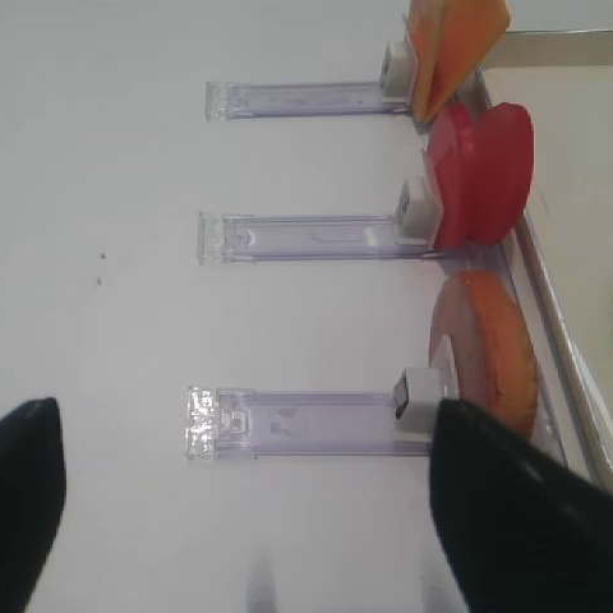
Relative to my fingers, the tomato slices are on my right.
To point right at the cheese, I need to shift 14.4 centimetres right and 6.5 centimetres up.
From where the picture was taken, the cheese is about 41.9 centimetres away.
The fingertips would come level with the tomato slices after a forward move of 23.3 centimetres.
